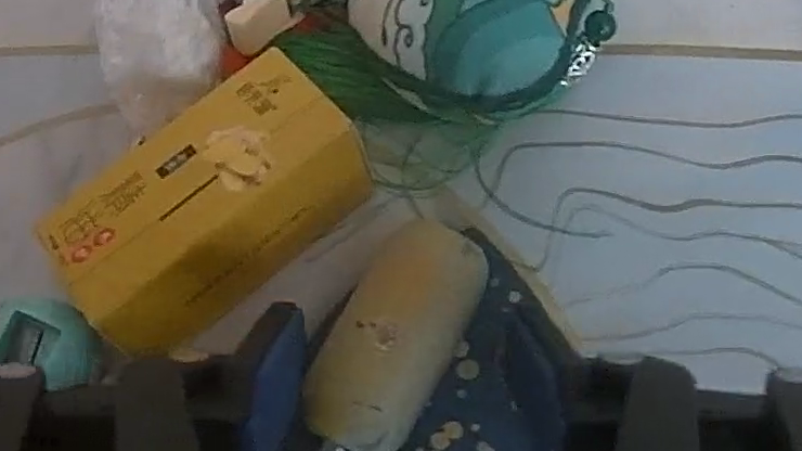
(1) If something struck the yellow box at 210,215 on its right as seen in the photo, would the yellow box at 210,215 move toward the edge or the middle of the frame?
(1) the edge
(2) the middle
Solution: (1)
(2) Compared with the pale yellow roll at 400,336, does the green printed pouch at 492,3 have more room between it and the photo's top edge?
(1) yes
(2) no
Solution: (2)
(3) Measuring in pixels up from the bottom edge of the photo, is the pale yellow roll at 400,336 at a greater height than the green printed pouch at 492,3?
(1) no
(2) yes
Solution: (1)
(4) With col = 1 - int(2 * x / width), which index would the yellow box at 210,215 get, column 0 or column 1?
(1) column 0
(2) column 1
Solution: (2)
